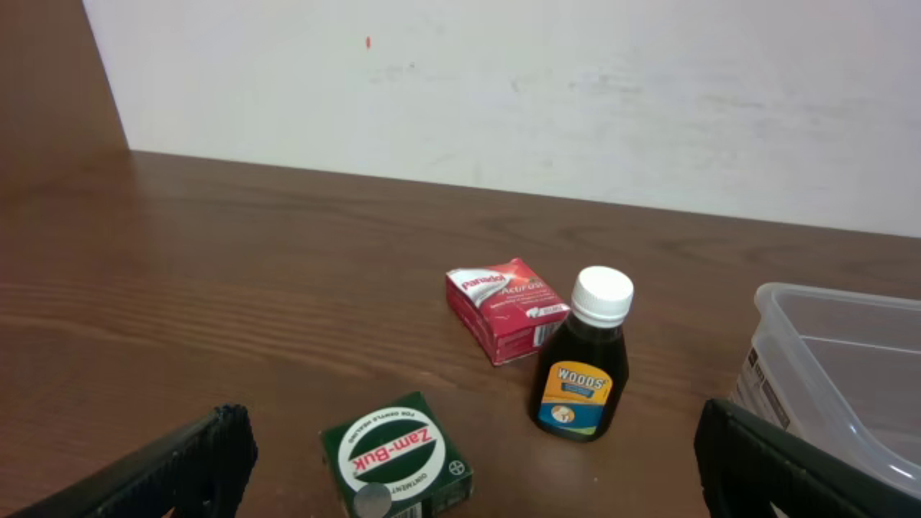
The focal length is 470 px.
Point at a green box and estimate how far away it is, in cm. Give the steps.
Pixel: (400, 469)
Opposite edges: (340, 490), (451, 441)
Apparent size = √((451 - 340)² + (490 - 441)²) = 121 px
Physical size ≈ 6.1 cm
Depth = focal length · physical size / apparent size = 470 · 6.1 / 121 = 23.7 cm
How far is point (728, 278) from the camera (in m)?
0.47
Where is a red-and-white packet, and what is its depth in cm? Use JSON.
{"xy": [507, 304], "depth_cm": 34.8}
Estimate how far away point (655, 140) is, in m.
0.55
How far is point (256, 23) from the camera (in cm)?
54.3
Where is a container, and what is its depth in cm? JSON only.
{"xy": [829, 403], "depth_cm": 19.8}
